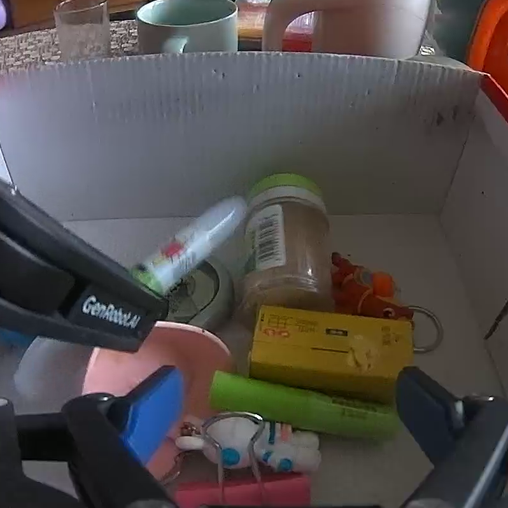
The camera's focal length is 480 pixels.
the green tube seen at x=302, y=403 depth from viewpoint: 7 inches
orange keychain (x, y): x=365, y=286
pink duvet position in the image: not visible
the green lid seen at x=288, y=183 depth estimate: 9 inches
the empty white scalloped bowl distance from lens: empty white scalloped bowl not visible
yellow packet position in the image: x=333, y=343
